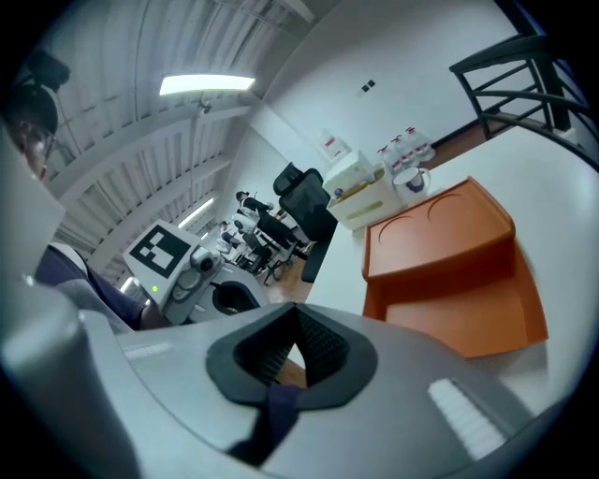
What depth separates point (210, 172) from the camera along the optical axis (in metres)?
2.82

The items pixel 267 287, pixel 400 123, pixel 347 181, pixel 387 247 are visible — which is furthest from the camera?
pixel 267 287

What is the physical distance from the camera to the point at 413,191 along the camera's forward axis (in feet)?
0.93

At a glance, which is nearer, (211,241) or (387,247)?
(387,247)

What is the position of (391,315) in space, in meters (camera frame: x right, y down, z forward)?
(0.168, 0.143, 0.205)

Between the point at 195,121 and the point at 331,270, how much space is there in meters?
2.48

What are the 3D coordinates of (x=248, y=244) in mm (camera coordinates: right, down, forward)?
(-1091, 196, 3018)

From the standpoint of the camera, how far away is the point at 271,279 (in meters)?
3.11

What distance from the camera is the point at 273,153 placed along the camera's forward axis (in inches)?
107.80

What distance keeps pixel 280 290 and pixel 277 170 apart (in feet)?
8.30

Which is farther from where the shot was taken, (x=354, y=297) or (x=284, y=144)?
(x=284, y=144)

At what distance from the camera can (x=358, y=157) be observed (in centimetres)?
32.7

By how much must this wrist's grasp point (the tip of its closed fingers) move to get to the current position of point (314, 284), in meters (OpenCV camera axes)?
(0.065, 0.112, 0.348)

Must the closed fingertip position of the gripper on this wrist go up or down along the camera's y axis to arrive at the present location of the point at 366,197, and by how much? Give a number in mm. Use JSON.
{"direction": "up", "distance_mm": 160}

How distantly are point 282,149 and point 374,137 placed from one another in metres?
1.67

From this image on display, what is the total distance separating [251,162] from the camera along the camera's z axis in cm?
308.3

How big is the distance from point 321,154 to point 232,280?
2652 mm

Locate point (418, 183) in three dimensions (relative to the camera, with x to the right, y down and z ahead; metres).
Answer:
(0.296, -0.127, 0.269)

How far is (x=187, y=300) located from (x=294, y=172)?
3.926ft

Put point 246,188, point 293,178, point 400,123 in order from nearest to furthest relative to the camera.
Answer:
point 293,178 → point 400,123 → point 246,188

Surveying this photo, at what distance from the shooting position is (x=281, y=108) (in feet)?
6.57

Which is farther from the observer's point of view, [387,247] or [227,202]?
[227,202]

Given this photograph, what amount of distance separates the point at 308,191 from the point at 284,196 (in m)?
0.29

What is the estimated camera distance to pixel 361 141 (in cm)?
191.0

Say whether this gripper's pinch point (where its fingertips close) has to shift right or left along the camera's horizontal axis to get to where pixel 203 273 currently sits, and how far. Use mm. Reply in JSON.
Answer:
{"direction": "left", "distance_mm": 109}

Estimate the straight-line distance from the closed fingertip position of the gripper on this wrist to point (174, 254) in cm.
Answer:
14.4

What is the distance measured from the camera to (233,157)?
10.324 ft
